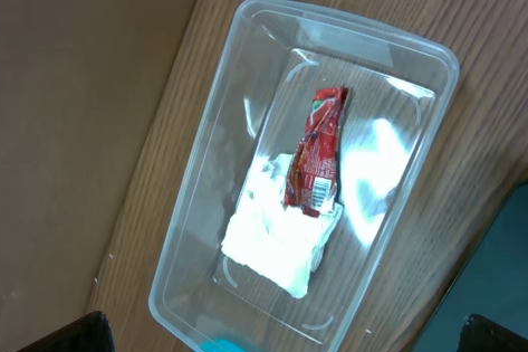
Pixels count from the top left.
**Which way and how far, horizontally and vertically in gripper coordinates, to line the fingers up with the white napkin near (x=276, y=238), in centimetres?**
left 1.0, down 12.8

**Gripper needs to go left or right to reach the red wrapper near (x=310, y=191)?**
right

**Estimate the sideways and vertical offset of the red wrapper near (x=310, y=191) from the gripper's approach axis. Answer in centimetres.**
right 2.5, down 7.0

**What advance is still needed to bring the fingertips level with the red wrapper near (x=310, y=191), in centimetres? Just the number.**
25.6

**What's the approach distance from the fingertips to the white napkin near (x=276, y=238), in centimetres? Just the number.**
26.5

